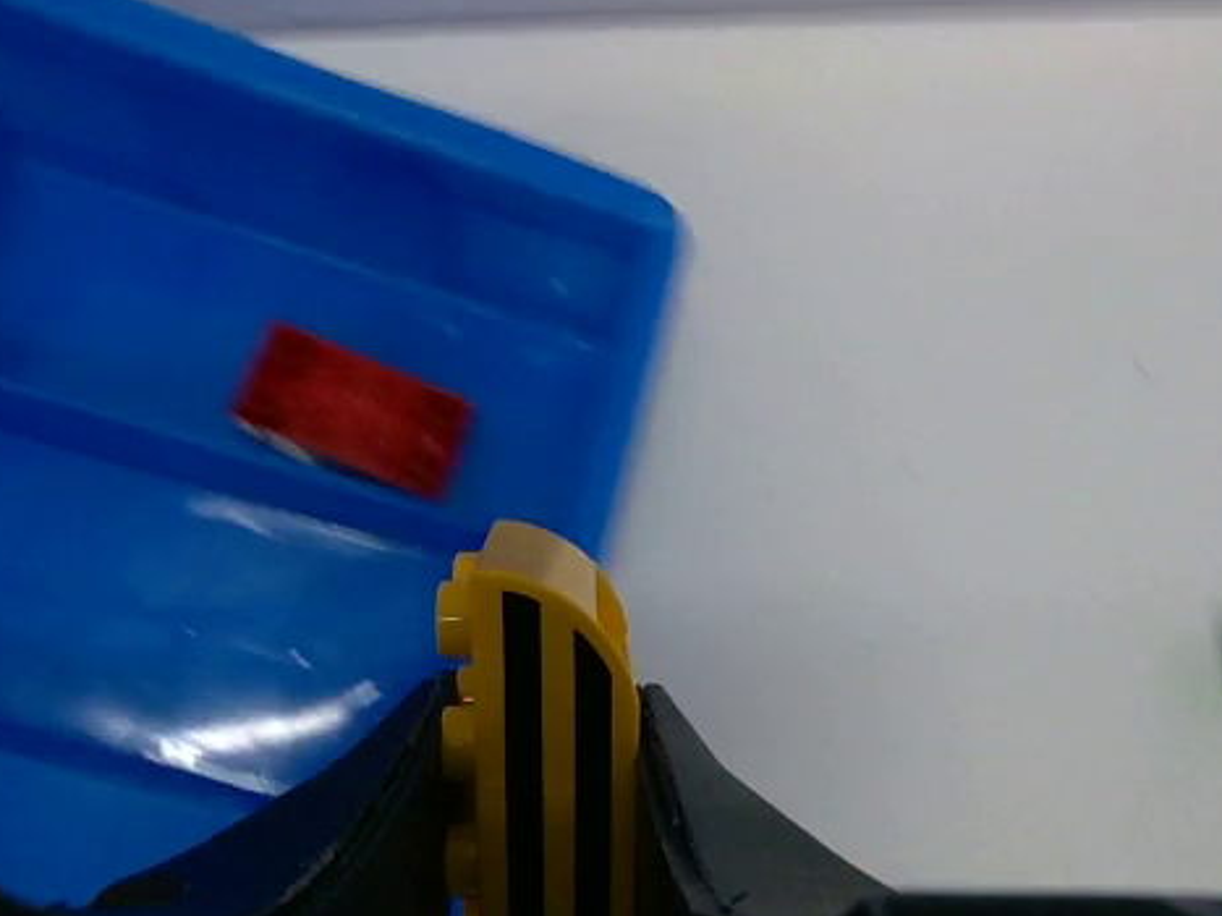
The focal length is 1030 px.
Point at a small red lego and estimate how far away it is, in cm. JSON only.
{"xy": [323, 401], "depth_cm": 28.8}
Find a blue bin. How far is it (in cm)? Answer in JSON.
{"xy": [69, 621], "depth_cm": 28.4}
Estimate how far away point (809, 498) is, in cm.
34.3
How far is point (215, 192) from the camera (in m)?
0.291
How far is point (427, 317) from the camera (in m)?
0.318
